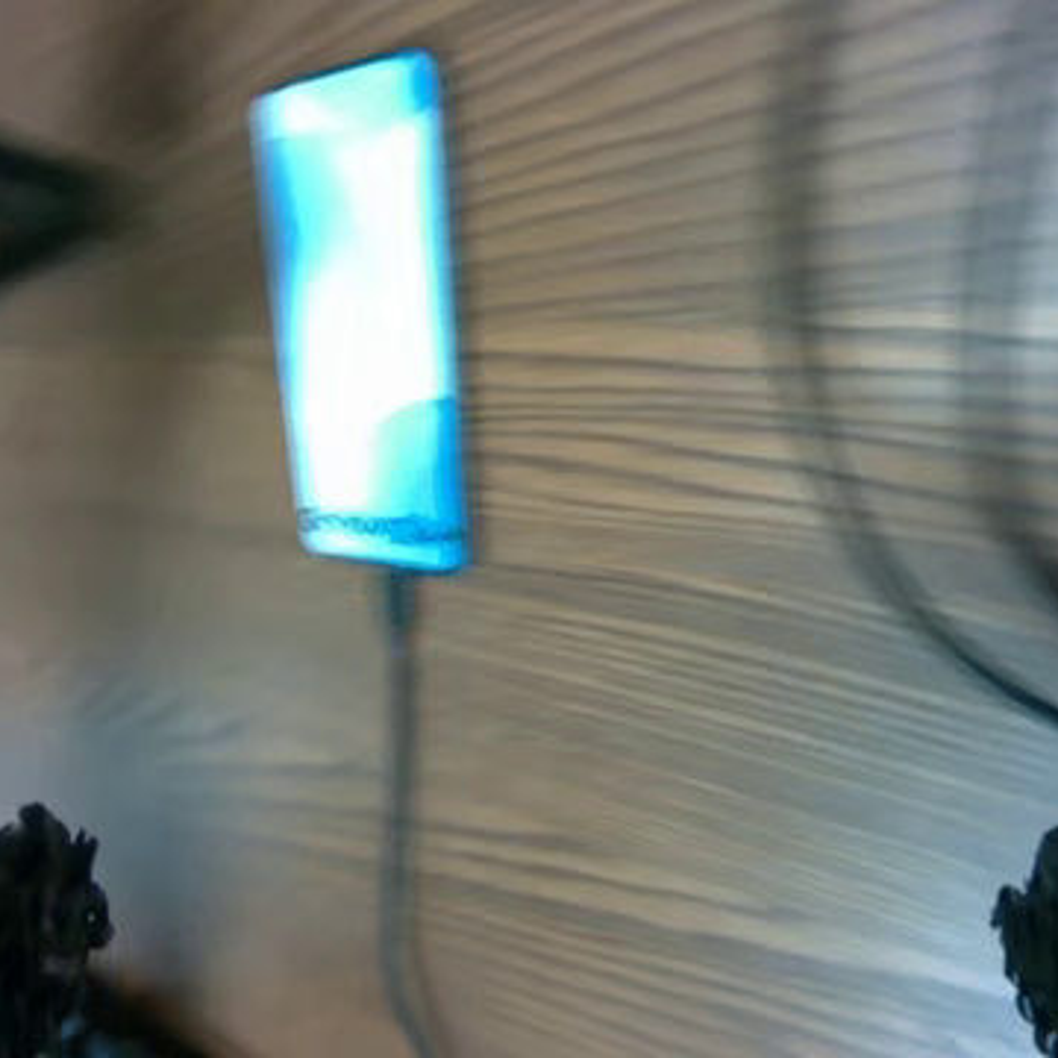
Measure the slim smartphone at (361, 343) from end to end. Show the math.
Real span ≈ 15.5 cm
Endpoints: (346, 69), (373, 562)
Span in pixels = √((373 - 346)² + (562 - 69)²) = 494 px
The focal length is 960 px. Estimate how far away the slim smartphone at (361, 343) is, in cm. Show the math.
Depth = focal length × real span / span in pixels = 960 × 15.5 / 494 = 30.1 cm
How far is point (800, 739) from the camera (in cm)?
25.6
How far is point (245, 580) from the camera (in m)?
0.39
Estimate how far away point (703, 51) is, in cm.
23.0
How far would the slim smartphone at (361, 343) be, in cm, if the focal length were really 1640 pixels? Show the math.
Depth = focal length × real span / span in pixels = 1640 × 15.5 / 494 = 51.5 cm
